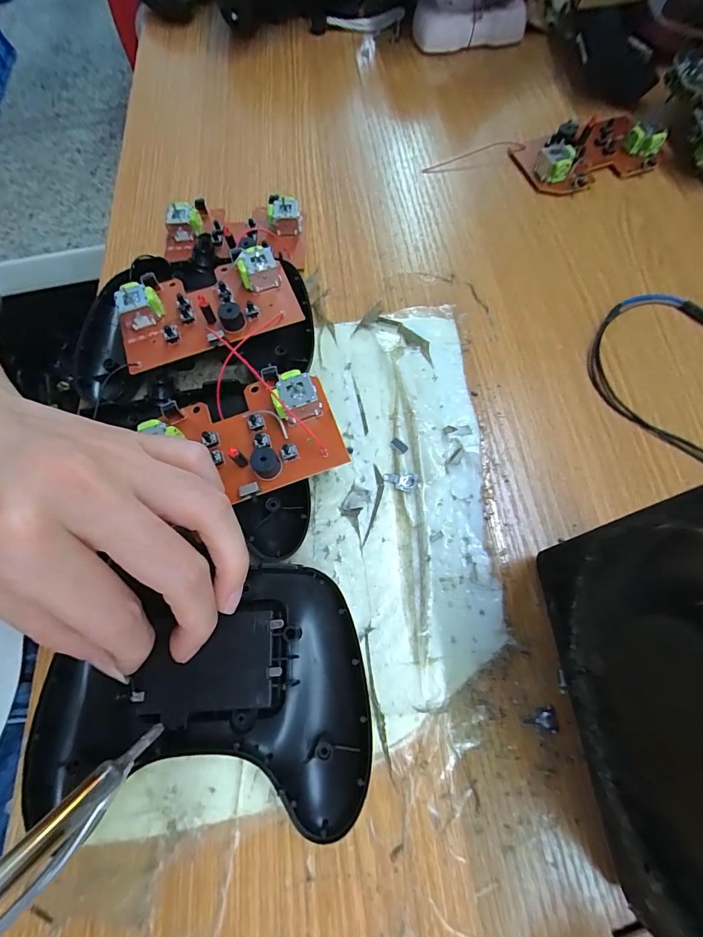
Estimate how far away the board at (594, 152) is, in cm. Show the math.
Opposite edges: (521, 170), (666, 129)
Actual size: about 10.2 cm
Apparent size = sqrt((666 - 521)^2 + (170 - 129)^2) = 151 px
Focal length: about 390 px
Depth = focal length * actual size / apparent size = 390 * 10.2 / 151 = 26.3 cm
